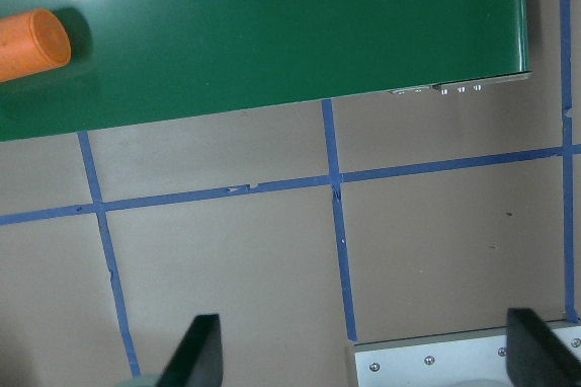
1. Find the distance between the orange cylinder and the camera. Measure in millimeters. Number only.
354
2. Left/right offset of the orange cylinder with respect to the end effector, in millimeters? Number only. Positive means left.
+232
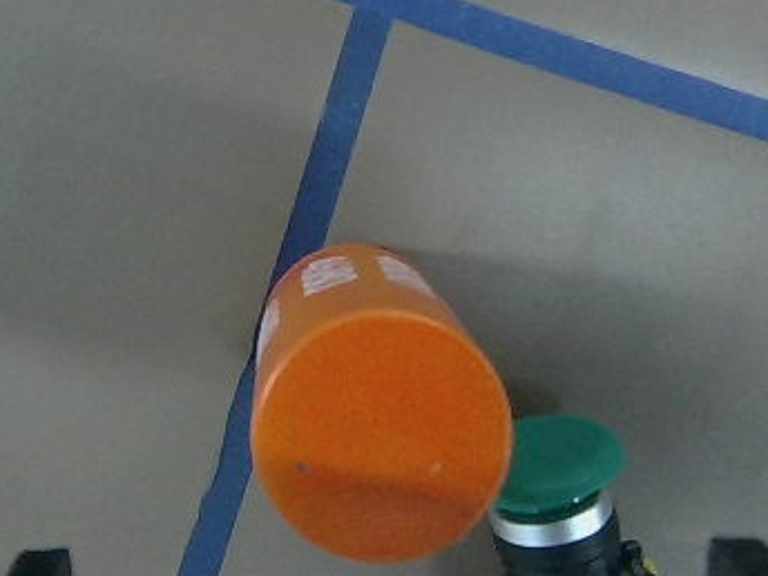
3. Find the distance between the orange cylinder and the camera. Measure in millimeters. Number only.
180
4. Left/right offset of the green button with respect to the end effector, in millimeters? Number only. Use signs: + is left.
-48
